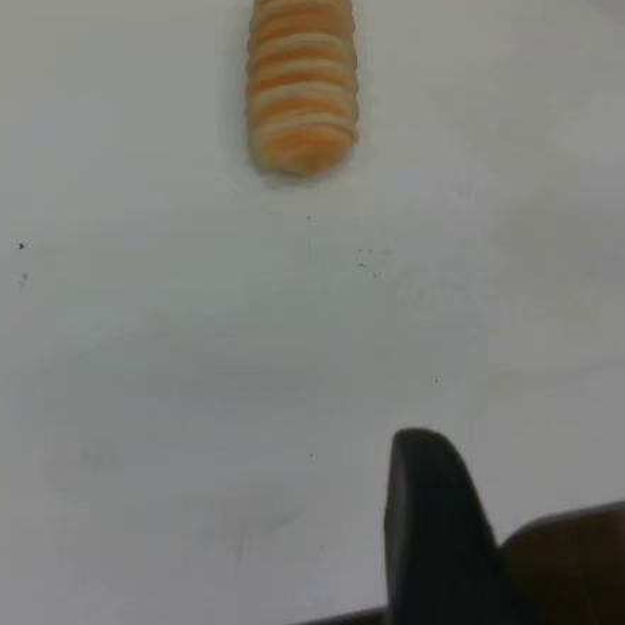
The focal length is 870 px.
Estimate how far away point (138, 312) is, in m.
0.481
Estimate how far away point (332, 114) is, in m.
0.481
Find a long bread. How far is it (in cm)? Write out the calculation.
Pixel: (301, 69)
Edges: (247, 69), (356, 69)
Span in pixels = 356 - 247 = 109 px
True span ~ 6.4 cm
Distance = focal length * true span / span in pixels = 870 * 6.4 / 109 = 51.1 cm
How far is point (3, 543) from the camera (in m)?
0.428
